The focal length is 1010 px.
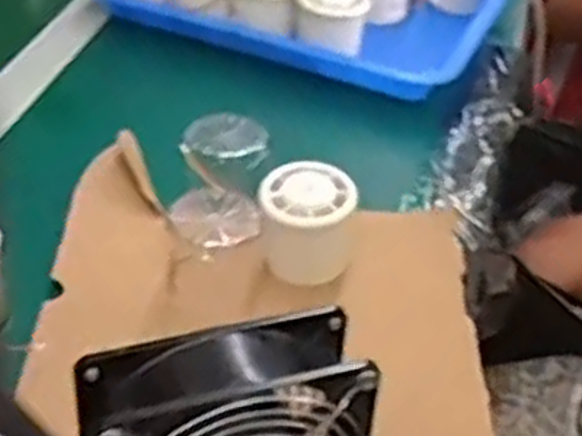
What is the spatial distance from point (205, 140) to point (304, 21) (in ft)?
0.708

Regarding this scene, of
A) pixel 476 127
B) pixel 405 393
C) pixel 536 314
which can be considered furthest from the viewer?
pixel 476 127

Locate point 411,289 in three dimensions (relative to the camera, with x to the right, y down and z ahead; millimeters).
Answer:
(74, 44, 622)

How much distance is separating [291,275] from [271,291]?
21 millimetres

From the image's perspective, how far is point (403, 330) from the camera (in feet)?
2.017

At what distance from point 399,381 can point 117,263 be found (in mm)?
185

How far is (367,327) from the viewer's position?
623mm

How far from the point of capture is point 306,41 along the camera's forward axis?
818 mm

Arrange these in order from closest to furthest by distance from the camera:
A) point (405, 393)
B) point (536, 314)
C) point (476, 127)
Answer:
point (405, 393), point (536, 314), point (476, 127)

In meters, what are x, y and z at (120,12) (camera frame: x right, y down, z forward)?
(-0.145, -0.174, 0.852)

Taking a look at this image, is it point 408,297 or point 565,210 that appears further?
point 565,210

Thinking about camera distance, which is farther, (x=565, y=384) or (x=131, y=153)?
(x=565, y=384)

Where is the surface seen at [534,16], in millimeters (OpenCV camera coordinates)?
(240, -198, 992)

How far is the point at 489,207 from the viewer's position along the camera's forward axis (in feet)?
2.352

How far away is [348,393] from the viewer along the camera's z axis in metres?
0.409

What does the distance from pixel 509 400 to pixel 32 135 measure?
41.3cm

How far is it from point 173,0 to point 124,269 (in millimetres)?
311

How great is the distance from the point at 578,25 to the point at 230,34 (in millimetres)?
1026

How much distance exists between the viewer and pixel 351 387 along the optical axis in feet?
1.340

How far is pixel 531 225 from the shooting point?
2.755 feet

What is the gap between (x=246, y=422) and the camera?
1.330 feet

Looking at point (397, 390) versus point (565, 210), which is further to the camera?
point (565, 210)

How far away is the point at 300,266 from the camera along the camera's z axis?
0.630 m
